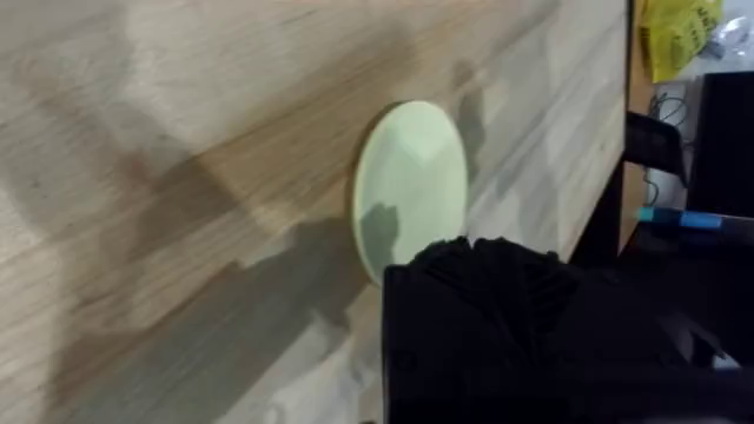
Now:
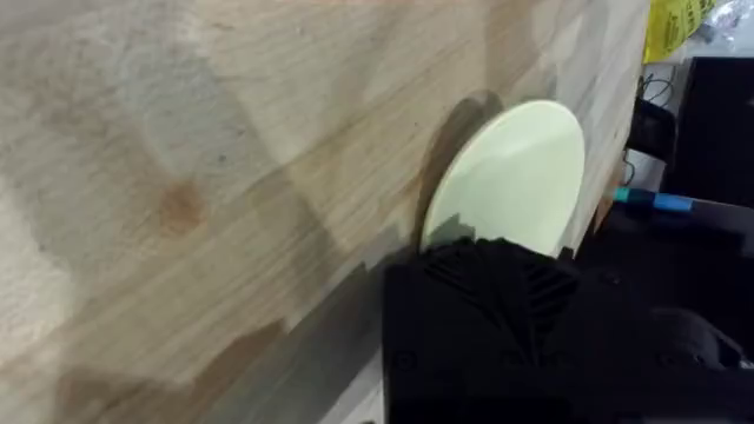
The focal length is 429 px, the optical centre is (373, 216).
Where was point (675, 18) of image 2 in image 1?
[679, 37]
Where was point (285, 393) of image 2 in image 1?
[231, 329]
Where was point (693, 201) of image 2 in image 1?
[722, 218]
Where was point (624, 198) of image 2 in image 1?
[650, 217]
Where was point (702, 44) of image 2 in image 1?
[713, 60]
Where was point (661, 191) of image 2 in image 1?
[687, 209]
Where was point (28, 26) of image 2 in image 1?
[28, 48]
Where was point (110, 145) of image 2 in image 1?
[80, 122]
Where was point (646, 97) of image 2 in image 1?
[661, 116]
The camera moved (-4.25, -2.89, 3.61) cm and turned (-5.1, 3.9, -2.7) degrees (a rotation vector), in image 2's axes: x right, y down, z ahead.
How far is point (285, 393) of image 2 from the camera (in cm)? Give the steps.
Match in image 1: (231, 329)
Lens distortion: small
With the camera's turn undone = (231, 329) rotated by (5.1, -3.9, 2.7) degrees = (196, 284)
Disparity in y = 284 - 393 = -109 px
Pixels from centre = 284 - 216 = 68 px
Depth = (focal length · move down - pixels from centre · move ahead) / disparity = (429 · (-2.89) - 68 · 3.61) / (-109) = (-1239.81 - 245.48) / (-109) = -1485.29 / (-109) = 13.6 cm
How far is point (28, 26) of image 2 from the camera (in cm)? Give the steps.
Match in image 1: (28, 48)
Lens distortion: small
With the camera's turn undone = (28, 48) rotated by (5.1, -3.9, 2.7) degrees = (-30, -29)
Disparity in x = -30 - 28 = -58 px
Pixels from centre = -30 - 373 = -403 px
Depth = (focal length · move right - pixels from centre · move ahead) / disparity = (429 · (-4.25) - (-403) · 3.61) / (-58) = (-1823.25 - (-1454.83)) / (-58) = -368.42 / (-58) = 6.4 cm
